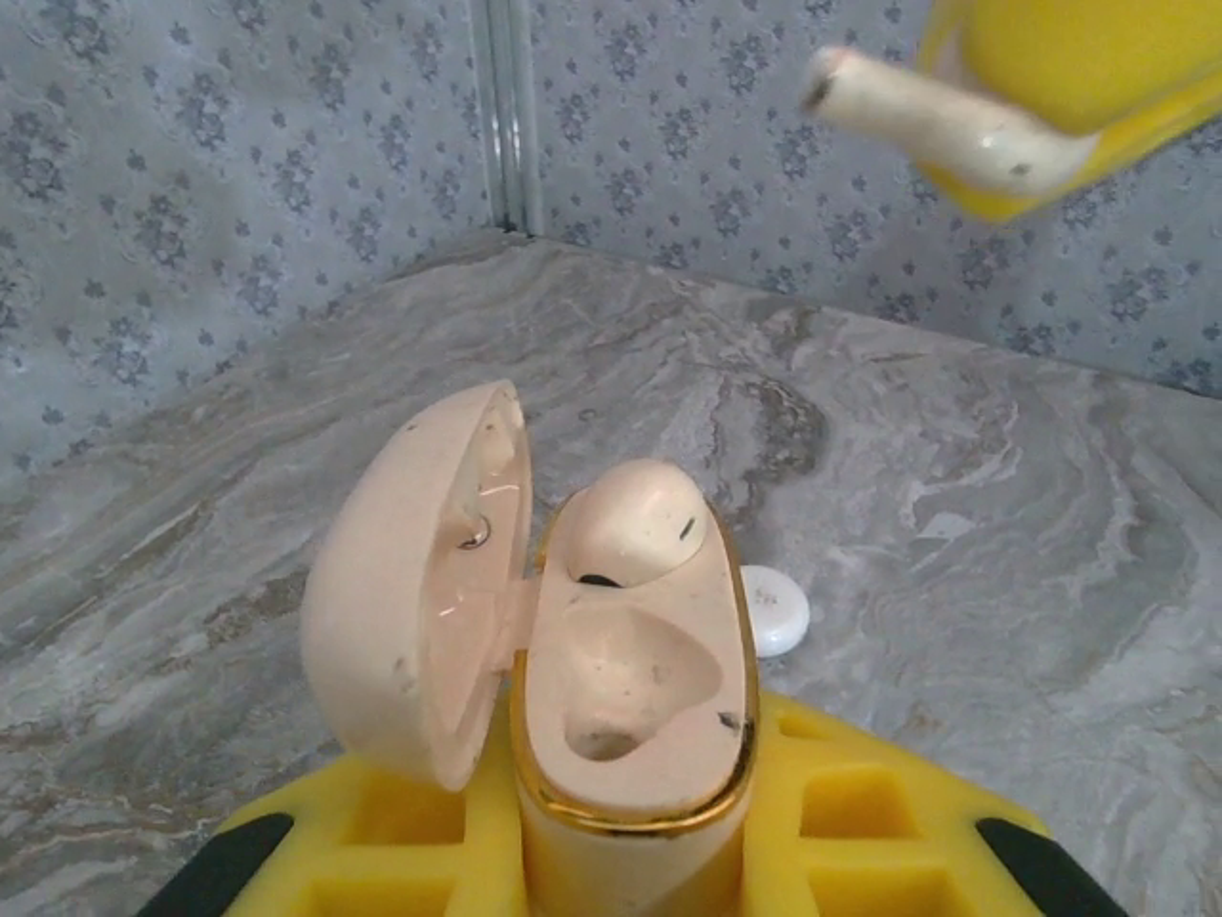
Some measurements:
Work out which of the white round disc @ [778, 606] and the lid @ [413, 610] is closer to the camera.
The lid

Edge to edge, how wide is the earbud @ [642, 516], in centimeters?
1.4 cm

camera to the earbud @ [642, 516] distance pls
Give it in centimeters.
8.0 cm

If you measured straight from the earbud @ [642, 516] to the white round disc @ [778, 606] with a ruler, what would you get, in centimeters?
29.1 cm

